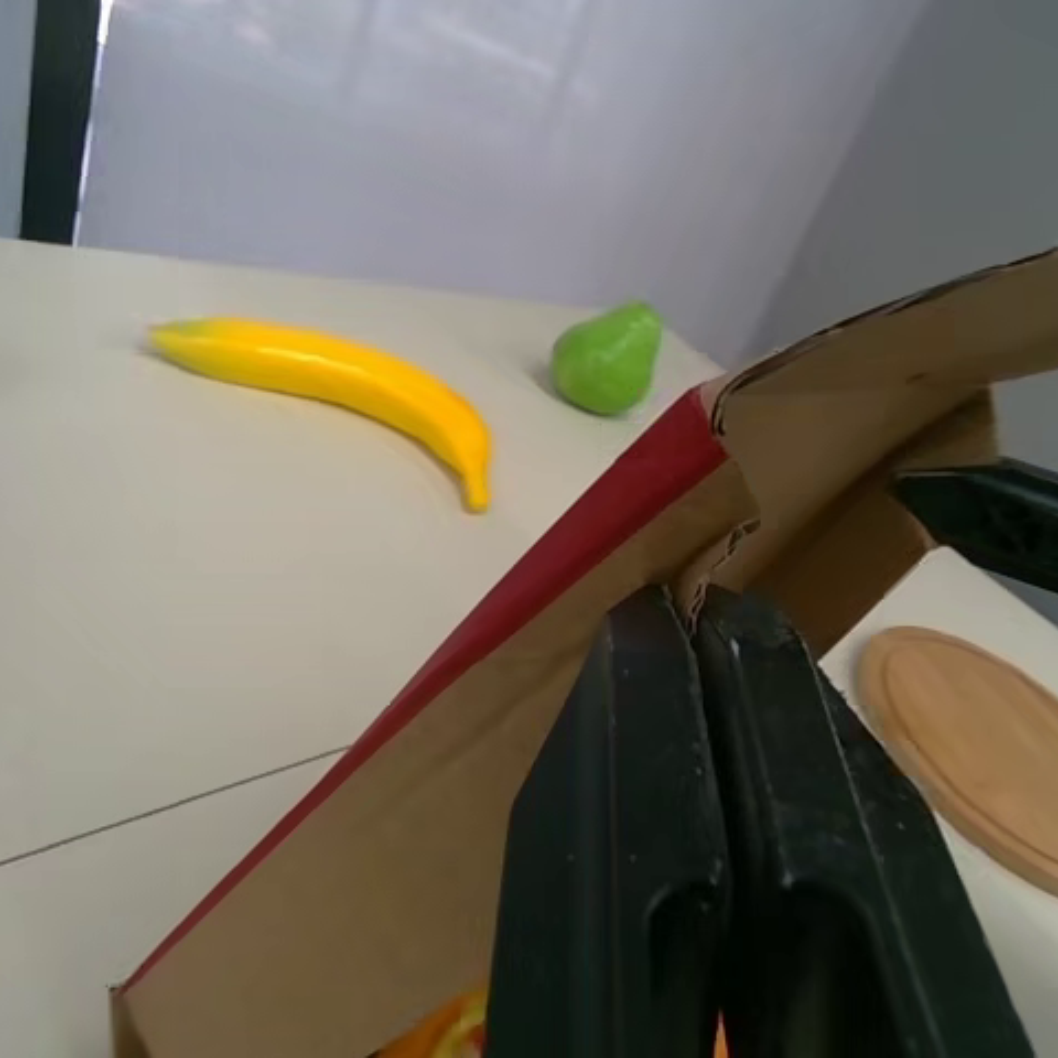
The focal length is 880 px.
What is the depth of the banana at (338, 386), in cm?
46.5
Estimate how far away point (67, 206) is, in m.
0.658
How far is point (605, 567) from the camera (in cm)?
9.8
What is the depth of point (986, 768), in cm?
46.6
